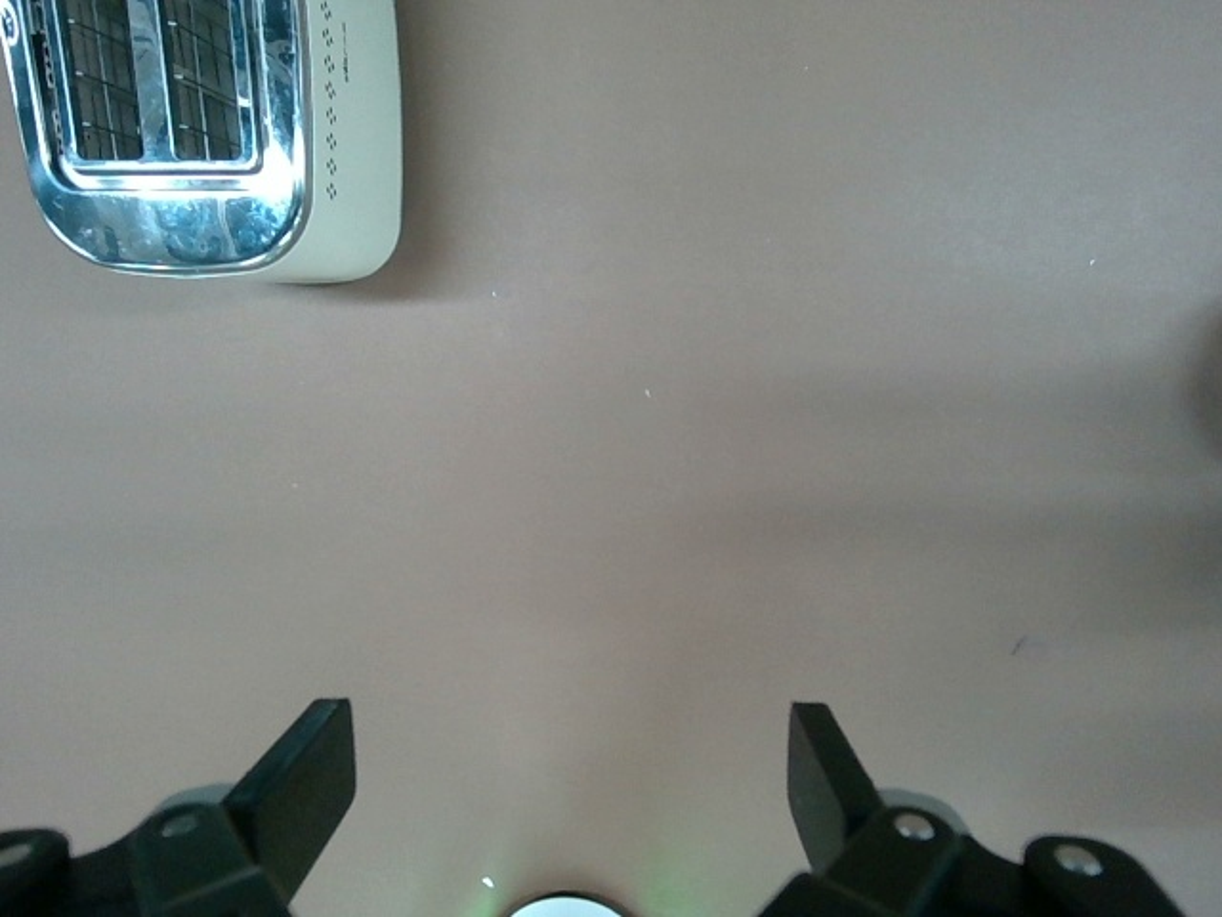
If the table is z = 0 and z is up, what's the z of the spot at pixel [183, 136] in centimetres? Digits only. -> 16.3
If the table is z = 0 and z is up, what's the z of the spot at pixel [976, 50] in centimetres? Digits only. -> 0.0
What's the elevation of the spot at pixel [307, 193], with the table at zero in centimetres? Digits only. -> 17.0
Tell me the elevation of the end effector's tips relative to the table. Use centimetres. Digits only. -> 43.3
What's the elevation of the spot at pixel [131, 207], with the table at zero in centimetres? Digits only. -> 17.5
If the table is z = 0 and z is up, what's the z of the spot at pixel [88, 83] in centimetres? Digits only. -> 15.7
